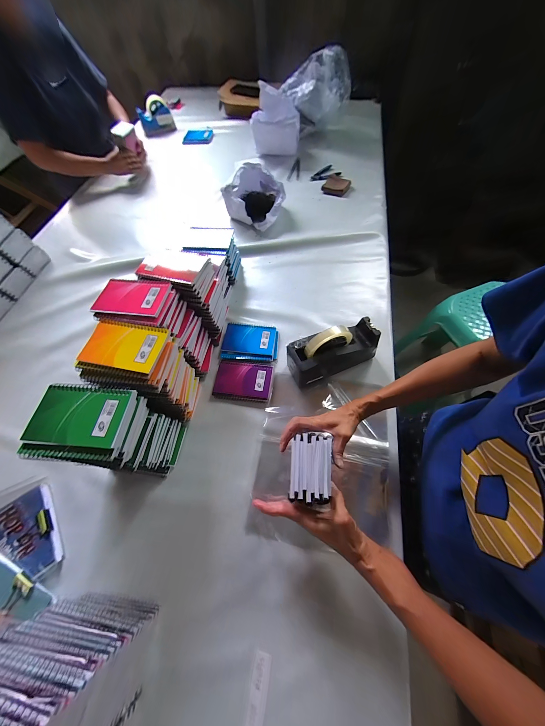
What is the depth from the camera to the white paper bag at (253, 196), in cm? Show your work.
Edge pixels: (221, 188), (271, 226)
Real size across the line of sight ≈ 21.2 cm
Apparent size = √((271 − 221)² + (226 − 188)²) = 63 px
Focal length ≈ 240 px
Distance = focal length × real size / apparent size = 240 × 21.2 / 63 = 80.8 cm
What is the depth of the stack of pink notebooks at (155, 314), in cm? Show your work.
Edge pixels: (96, 298), (210, 362)
Real size across the line of sight ≈ 28.8 cm
Apparent size = √((210 − 96)² + (362 − 298)²) = 131 px
Distance = focal length × real size / apparent size = 240 × 28.8 / 131 = 52.8 cm
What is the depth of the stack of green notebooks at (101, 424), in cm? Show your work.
Edge pixels: (30, 418), (184, 438)
Real size across the line of sight ≈ 27.4 cm
Apparent size = √((184 − 30)² + (438 − 418)²) = 155 px
Distance = focal length × real size / apparent size = 240 × 27.4 / 155 = 42.4 cm
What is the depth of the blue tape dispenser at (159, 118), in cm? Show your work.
Edge pixels: (149, 95), (164, 135)
Real size across the line of sight ≈ 20.7 cm
Apparent size = √((164 − 149)² + (135 − 95)²) = 43 px
Distance = focal length × real size / apparent size = 240 × 20.7 / 43 = 115.5 cm
